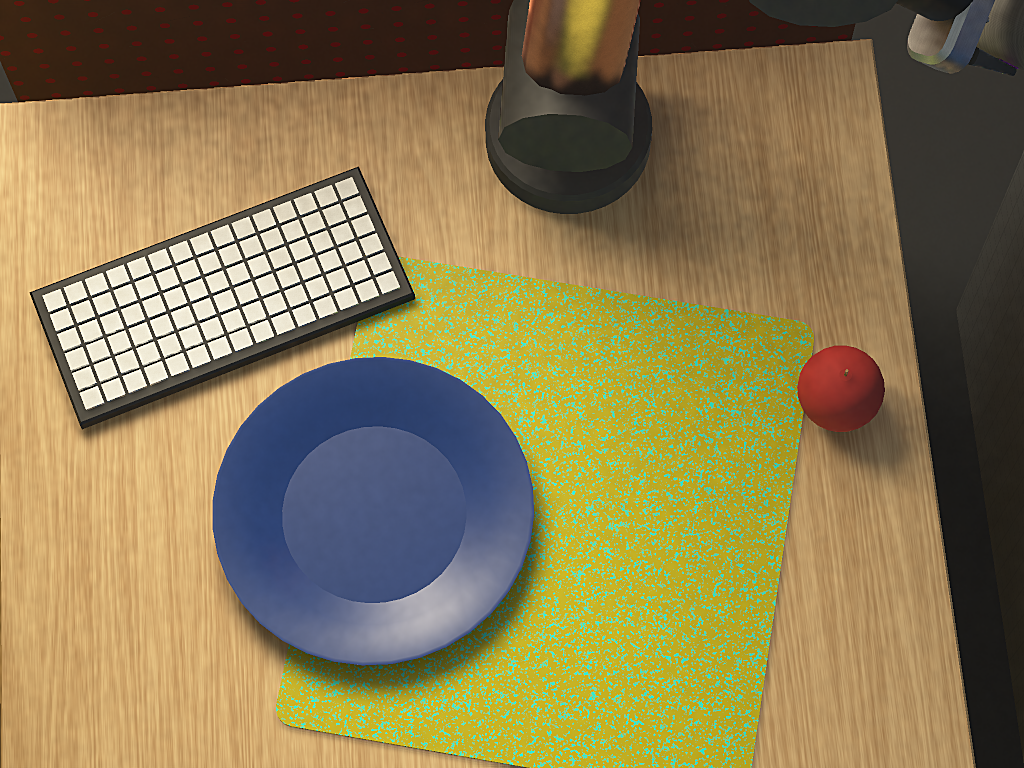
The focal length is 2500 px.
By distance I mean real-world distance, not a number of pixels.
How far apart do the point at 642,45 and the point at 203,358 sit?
1.824 ft

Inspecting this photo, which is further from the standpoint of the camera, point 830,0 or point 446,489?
point 446,489

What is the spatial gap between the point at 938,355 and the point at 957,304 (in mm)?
68

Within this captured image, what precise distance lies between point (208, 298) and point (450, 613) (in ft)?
1.127

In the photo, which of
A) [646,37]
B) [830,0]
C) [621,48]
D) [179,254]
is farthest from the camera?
[646,37]

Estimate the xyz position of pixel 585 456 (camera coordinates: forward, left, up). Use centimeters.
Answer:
(207.8, -6.1, -6.0)

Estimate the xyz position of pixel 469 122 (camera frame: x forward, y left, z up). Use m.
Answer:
(2.187, 0.037, 0.229)

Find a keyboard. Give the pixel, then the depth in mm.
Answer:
(221,297), 2112 mm

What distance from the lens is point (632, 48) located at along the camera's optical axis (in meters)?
2.054

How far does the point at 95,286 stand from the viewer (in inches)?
83.32

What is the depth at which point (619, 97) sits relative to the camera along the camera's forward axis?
2026mm

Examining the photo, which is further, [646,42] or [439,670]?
[646,42]

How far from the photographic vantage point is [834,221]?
7.058 ft

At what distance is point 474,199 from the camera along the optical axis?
2.162m

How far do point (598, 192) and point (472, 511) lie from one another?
29.7 centimetres

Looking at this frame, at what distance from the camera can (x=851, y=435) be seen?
2.085 m

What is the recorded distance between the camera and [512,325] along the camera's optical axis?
2.119 meters

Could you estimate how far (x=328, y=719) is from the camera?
6.575 ft
